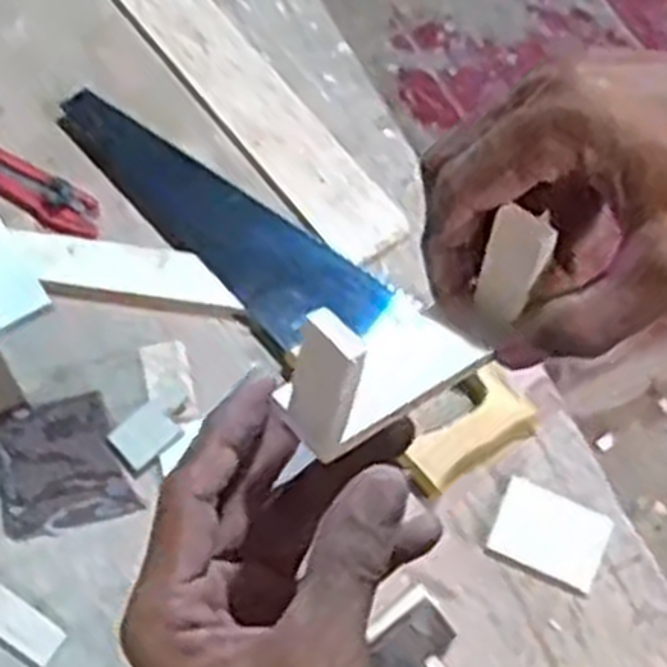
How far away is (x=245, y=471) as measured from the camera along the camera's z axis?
0.348 m

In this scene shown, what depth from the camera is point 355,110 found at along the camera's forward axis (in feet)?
2.910

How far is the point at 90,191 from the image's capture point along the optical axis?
0.827 meters

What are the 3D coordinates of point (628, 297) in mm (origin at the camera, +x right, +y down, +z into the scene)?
(86, -10, 337)

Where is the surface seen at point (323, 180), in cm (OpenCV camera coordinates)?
(-0.8, -11.6, 85.5)

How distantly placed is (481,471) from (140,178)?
33.0 cm

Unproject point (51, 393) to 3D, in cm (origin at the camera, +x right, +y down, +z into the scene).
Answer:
(-19.4, 4.1, 75.3)

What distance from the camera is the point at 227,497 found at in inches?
13.47

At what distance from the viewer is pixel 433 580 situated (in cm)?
72.1

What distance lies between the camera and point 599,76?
1.074 ft

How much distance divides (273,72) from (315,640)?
65.0cm

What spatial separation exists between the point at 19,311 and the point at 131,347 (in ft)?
0.332

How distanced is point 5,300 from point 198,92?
26.6 centimetres

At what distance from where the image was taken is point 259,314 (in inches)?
31.10

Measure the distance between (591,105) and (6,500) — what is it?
20.38 inches

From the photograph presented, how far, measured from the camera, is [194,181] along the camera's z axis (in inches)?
33.01

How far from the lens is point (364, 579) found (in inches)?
12.71

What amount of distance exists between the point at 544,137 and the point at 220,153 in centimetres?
55.5
